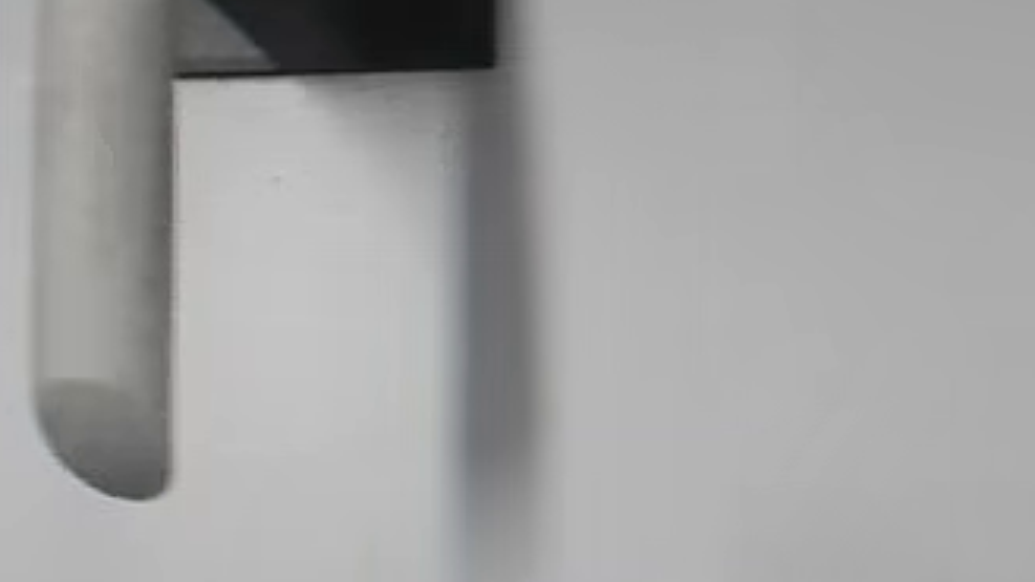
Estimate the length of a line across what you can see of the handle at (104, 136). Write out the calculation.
Real size: about 1.9 cm
Edge pixels: (39, 136), (171, 137)
Size in pixels = sqrt((171 - 39)^2 + (137 - 136)^2) = 132 px
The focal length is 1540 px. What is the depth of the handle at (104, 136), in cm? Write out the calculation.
Distance = focal length * real size / size in pixels = 1540 * 1.9 / 132 = 22.2 cm
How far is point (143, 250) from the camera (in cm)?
21.6
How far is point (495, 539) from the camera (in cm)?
34.7
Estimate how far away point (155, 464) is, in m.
0.224
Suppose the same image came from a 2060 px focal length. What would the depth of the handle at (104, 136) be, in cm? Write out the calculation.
Distance = focal length * real size / size in pixels = 2060 * 1.9 / 132 = 29.7 cm
